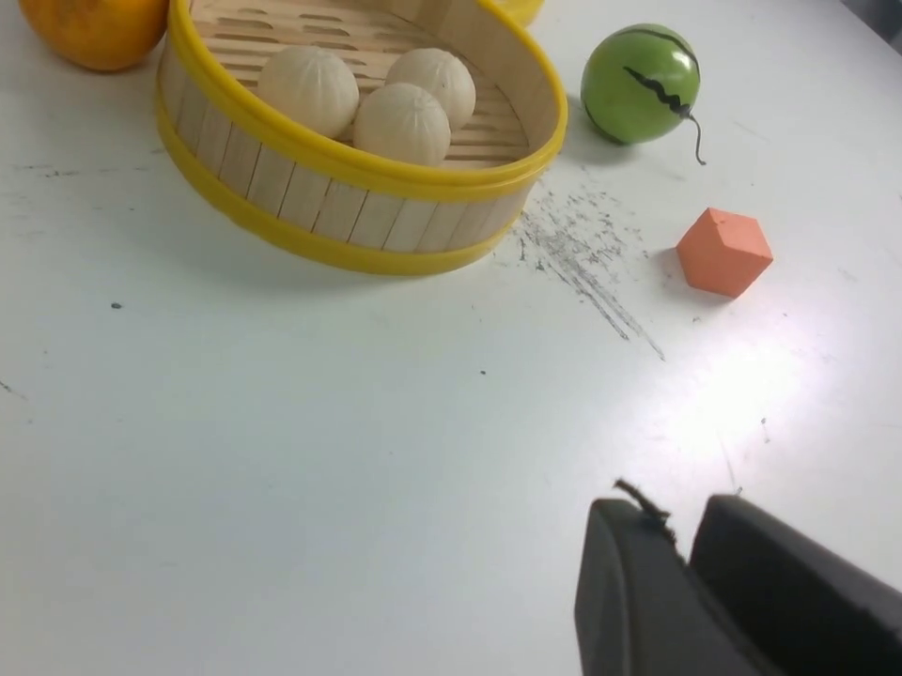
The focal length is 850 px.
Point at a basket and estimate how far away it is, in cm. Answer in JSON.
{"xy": [371, 214], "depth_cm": 41.3}
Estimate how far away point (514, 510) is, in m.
0.377
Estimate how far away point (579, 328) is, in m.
0.467
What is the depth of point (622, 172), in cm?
58.0
